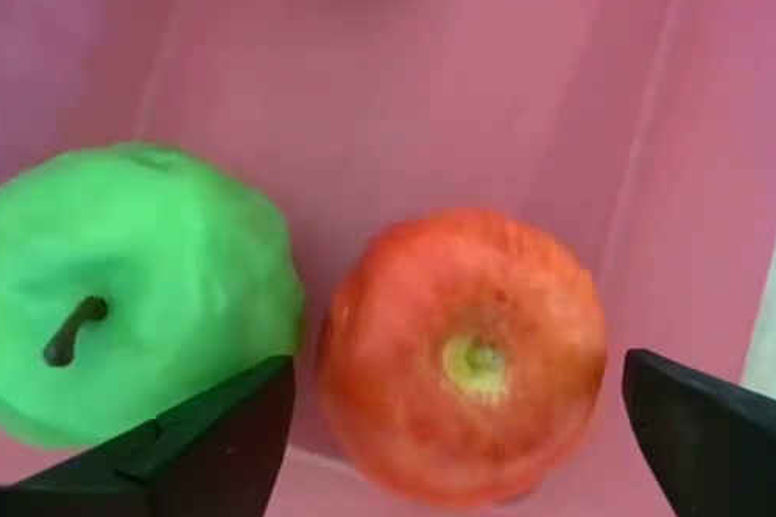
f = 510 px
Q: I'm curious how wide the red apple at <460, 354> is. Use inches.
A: 2.4
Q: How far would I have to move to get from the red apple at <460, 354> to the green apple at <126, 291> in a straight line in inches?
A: 2.6
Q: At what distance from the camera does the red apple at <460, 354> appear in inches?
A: 4.0
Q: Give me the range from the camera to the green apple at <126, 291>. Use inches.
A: 3.8
